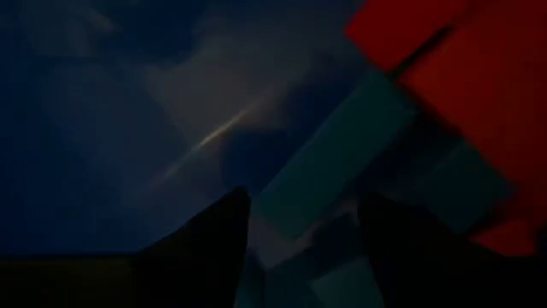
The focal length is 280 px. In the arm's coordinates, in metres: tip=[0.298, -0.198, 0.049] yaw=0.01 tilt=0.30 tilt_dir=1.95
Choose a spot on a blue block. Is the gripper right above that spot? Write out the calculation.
Blue block: at (329, 162)
Where the gripper would land: (303, 194)
Gap right in the image ~ 0.011 m
Gap up in the image ~ 0.014 m
Image right, in the arm's axes = (cos(yaw), sin(yaw)) = (cos(0.01), sin(0.01)) = (1.000, 0.010)
Image up, in the arm's axes = (-sin(yaw), cos(yaw)) = (-0.010, 1.000)
Move = gap right * image right + gap up * image up = 0.011 * (1.000, 0.010) + 0.014 * (-0.010, 1.000) = (0.011, 0.014) m
Target = tip + move = (0.298, -0.198) + (0.011, 0.014) = (0.309, -0.184) m
Length of the move = sqrt(0.011**2 + 0.014**2) = 0.018 m
Lined up (within 0.02 m)? 0.018 < 0.02, so yes
